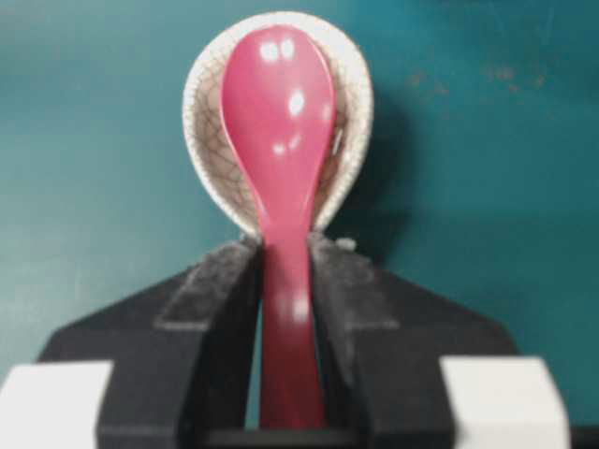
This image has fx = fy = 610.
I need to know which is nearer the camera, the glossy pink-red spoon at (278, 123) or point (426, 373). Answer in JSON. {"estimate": "point (426, 373)"}
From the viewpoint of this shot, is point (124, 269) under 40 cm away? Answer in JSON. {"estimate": true}
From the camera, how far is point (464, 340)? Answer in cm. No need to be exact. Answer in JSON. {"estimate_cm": 8}
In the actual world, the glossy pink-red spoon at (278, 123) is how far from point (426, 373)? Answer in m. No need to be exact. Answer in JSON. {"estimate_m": 0.12}
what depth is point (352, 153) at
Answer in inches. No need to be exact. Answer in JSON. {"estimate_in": 7}
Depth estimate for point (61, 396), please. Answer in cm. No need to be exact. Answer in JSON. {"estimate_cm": 7}
